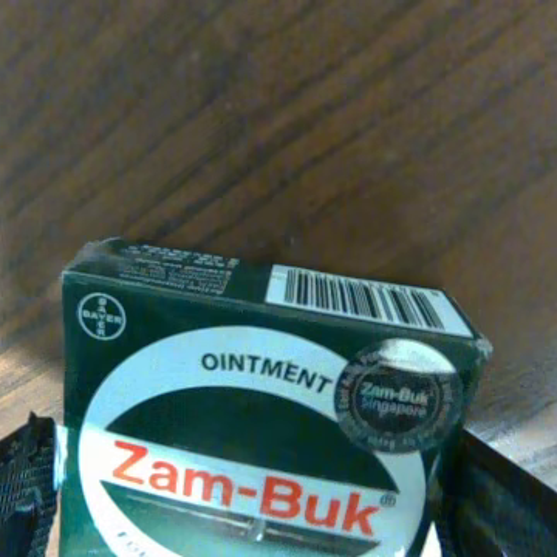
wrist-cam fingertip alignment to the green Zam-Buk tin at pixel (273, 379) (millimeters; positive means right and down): 5, -27
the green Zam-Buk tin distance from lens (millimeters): 74
